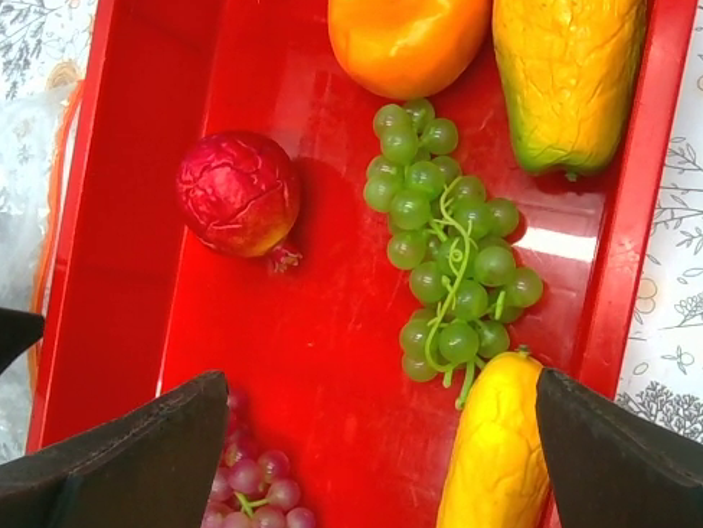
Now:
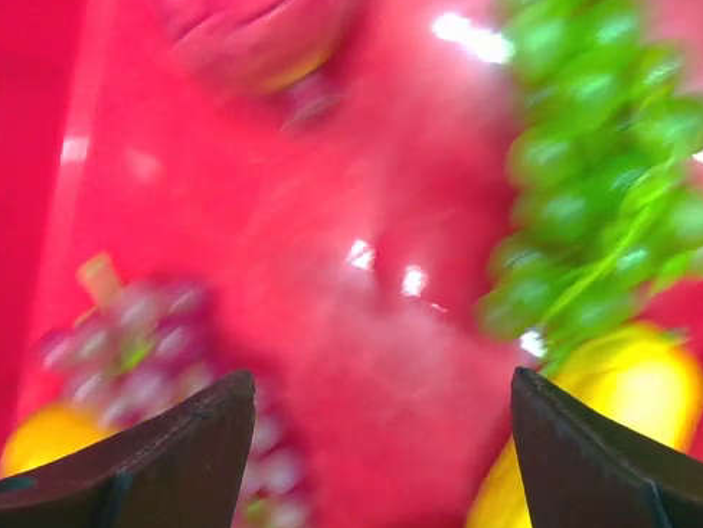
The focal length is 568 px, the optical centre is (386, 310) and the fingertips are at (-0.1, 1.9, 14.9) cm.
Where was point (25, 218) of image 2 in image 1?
[145, 372]
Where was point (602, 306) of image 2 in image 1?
[461, 336]
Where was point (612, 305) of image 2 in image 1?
[467, 334]
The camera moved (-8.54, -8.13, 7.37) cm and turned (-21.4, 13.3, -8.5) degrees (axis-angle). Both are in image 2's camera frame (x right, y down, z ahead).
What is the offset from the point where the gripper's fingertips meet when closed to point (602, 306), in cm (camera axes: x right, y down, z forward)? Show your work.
Match in image 1: (461, 336)
Lens distortion: small
Without the rotation = (461, 336) rotated by (21.4, -13.3, 8.5) degrees = (340, 118)
Parallax in x = 340 - 602 = -262 px
Pixels from centre = 340 - 386 = -46 px
Depth = (focal length * move right - pixels from centre * move ahead) / parallax = (568 * (-8.54) - (-46) * 7.37) / (-262) = (-4850.72 - (-339.02)) / (-262) = -4511.7 / (-262) = 17.2 cm
Right of the camera = (x - centre x) * depth / focal length = (602 - 386) * 17.2 / 568 = 6.5 cm
Down from the camera = (y - centre y) * depth / focal length = (306 - 310) * 17.2 / 568 = -0.1 cm
Offset = (right, down, depth) - fingertips = (6.5, -0.1, 17.2) - (-0.1, 1.9, 14.9) = (6.6, -2.0, 2.3) cm
Between the fingers? no
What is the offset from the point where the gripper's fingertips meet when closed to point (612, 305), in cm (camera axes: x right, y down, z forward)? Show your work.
Match in image 1: (467, 334)
Lens distortion: small
Without the rotation = (467, 334) rotated by (21.4, -13.3, 8.5) degrees = (346, 117)
Parallax in x = 346 - 612 = -266 px
Pixels from centre = 346 - 386 = -40 px
Depth = (focal length * move right - pixels from centre * move ahead) / parallax = (568 * (-8.54) - (-40) * 7.37) / (-266) = (-4850.72 - (-294.8)) / (-266) = -4555.92 / (-266) = 17.1 cm
Right of the camera = (x - centre x) * depth / focal length = (612 - 386) * 17.1 / 568 = 6.8 cm
Down from the camera = (y - centre y) * depth / focal length = (305 - 310) * 17.1 / 568 = -0.2 cm
Offset = (right, down, depth) - fingertips = (6.8, -0.2, 17.1) - (-0.1, 1.9, 14.9) = (6.9, -2.1, 2.2) cm
Between the fingers? no
